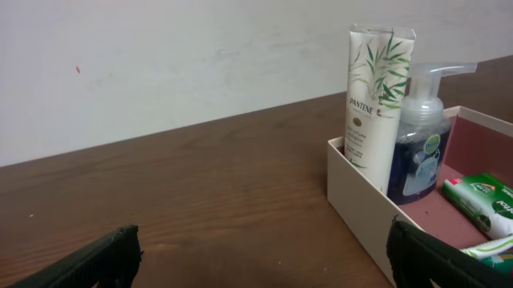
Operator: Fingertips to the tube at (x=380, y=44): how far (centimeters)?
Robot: Distance from the claw tips to the tube at (x=380, y=44) is estimated at 19.8 centimeters.
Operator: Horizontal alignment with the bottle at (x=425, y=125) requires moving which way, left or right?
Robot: The bottle at (x=425, y=125) lies to the gripper's right.
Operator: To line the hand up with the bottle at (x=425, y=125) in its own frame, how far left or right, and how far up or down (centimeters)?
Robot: The sideways and vertical offset from the gripper's axis to the bottle at (x=425, y=125) is 17.6 centimeters to the right and 2.9 centimeters down.
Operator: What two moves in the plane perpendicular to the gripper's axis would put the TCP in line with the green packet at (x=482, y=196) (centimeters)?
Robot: To center the green packet at (x=482, y=196) on the tool axis, the gripper moves 24.3 centimeters to the right and 10.2 centimeters down.
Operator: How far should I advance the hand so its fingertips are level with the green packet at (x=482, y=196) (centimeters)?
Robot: Along where the gripper points, the separation between its tips and the green packet at (x=482, y=196) is 15.7 centimeters.
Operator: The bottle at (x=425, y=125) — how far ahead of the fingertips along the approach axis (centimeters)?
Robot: The forward distance from the fingertips along the gripper's pointing direction to the bottle at (x=425, y=125) is 18.3 centimeters.
